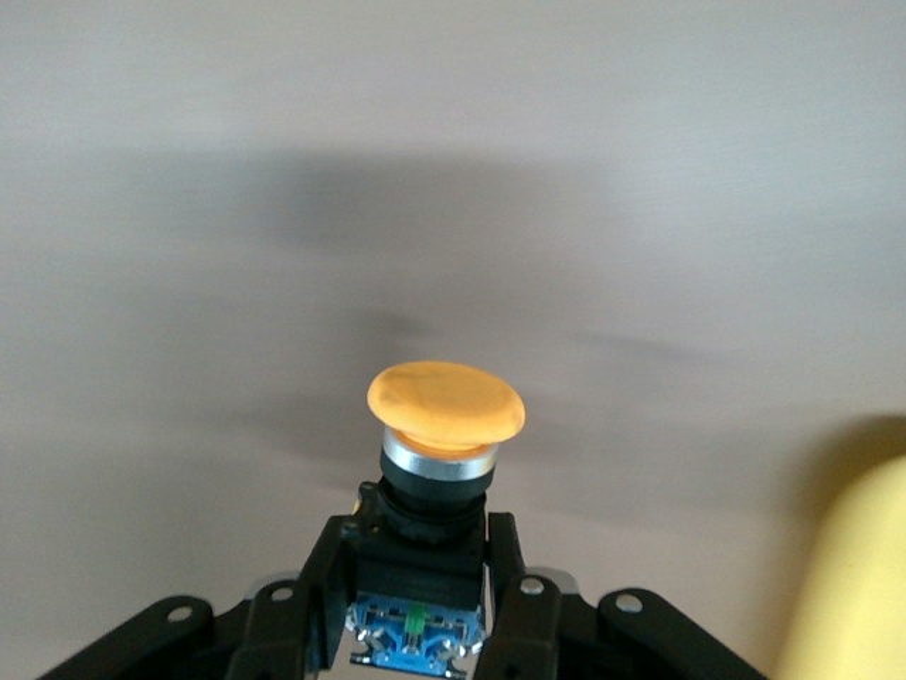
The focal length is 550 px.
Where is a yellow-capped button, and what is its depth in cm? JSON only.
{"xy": [455, 410], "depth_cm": 12.9}
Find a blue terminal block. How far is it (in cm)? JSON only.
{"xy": [406, 636], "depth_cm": 13.8}
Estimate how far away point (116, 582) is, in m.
0.278
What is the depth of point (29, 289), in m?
0.239
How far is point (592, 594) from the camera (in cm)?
23.9
